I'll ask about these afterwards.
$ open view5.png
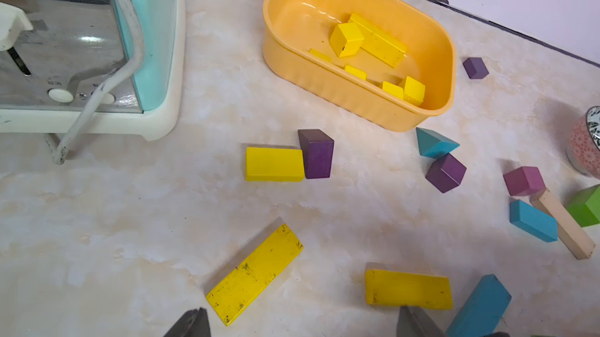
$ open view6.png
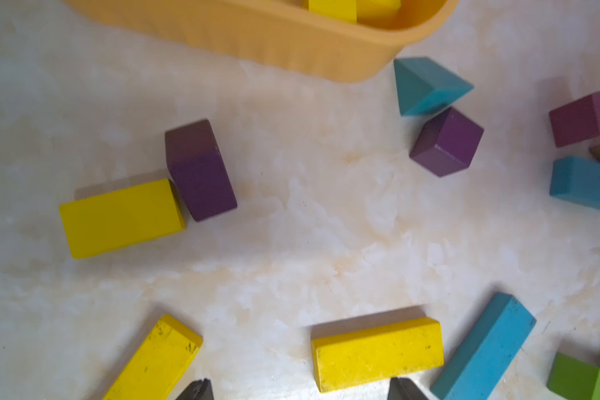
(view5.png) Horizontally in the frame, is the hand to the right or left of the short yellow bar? left
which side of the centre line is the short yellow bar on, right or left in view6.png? left
